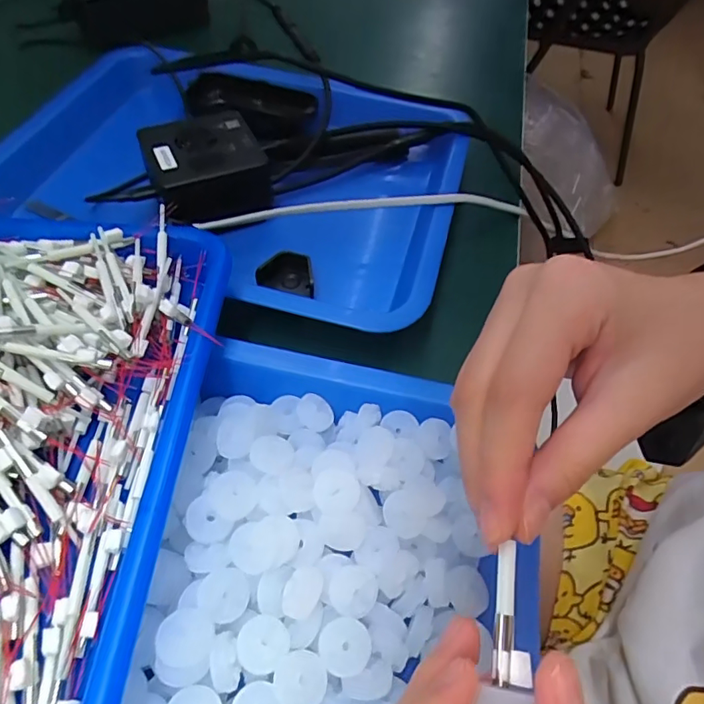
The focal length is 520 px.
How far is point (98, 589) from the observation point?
0.20 metres

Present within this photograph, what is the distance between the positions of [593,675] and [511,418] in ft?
1.18

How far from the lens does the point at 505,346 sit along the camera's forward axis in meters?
0.17

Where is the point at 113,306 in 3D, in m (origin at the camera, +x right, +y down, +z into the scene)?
(-0.118, -0.023, 0.259)

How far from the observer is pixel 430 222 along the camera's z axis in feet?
1.25

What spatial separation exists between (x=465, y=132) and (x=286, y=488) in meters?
0.32

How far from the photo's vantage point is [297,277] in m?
0.35

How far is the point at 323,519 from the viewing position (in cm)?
23.7

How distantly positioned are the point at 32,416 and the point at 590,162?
5.295 feet

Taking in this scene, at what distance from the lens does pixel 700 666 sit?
31.9cm

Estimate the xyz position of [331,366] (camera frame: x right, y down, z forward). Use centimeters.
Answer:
(-1.1, 0.8, 28.5)

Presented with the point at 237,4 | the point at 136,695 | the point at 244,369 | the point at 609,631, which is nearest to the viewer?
the point at 136,695

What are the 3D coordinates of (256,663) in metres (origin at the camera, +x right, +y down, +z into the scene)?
(-0.037, 0.122, 0.204)

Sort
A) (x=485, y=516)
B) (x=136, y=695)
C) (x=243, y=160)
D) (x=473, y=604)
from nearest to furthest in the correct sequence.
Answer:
(x=485, y=516) < (x=136, y=695) < (x=473, y=604) < (x=243, y=160)

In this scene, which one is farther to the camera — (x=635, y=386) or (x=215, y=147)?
(x=215, y=147)

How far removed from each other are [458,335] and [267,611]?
1.102 ft

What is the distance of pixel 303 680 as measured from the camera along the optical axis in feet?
0.66

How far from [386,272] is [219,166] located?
0.15 meters

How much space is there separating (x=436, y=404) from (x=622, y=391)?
0.376 feet

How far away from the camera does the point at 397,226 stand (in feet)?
1.25

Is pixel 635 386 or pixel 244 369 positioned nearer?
pixel 635 386

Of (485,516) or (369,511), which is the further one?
(369,511)

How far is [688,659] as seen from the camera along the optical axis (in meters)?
0.33
